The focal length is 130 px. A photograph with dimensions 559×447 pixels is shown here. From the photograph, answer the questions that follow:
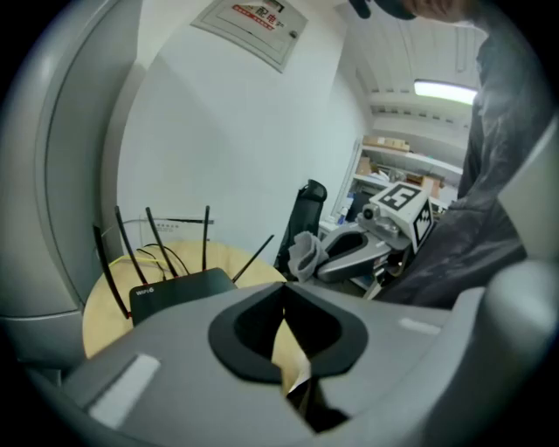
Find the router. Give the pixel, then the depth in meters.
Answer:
(179,292), 0.228 meters

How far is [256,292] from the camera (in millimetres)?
85

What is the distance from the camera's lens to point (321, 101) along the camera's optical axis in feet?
2.082

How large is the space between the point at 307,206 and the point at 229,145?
81.3 cm

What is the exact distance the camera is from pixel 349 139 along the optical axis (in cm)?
132.7

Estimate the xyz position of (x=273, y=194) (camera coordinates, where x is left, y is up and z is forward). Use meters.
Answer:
(0.042, 0.152, 0.704)

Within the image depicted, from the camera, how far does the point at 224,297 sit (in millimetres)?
76

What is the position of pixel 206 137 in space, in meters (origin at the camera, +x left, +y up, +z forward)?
(0.278, 0.315, 0.401)

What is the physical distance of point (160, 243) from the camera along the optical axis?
22.5cm

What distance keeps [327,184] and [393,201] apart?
1.318m

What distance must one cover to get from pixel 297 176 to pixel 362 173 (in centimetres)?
125.1

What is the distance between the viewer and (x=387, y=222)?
0.149 meters

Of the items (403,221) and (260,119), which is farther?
(260,119)

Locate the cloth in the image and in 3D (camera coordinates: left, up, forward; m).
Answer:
(306, 254), at (-0.027, -0.036, 0.143)

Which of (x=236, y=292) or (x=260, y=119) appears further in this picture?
(x=260, y=119)

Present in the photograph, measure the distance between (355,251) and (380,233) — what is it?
0.147ft

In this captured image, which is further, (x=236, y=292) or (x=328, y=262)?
(x=328, y=262)

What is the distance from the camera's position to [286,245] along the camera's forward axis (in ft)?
3.280

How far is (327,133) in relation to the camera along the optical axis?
104.8 centimetres
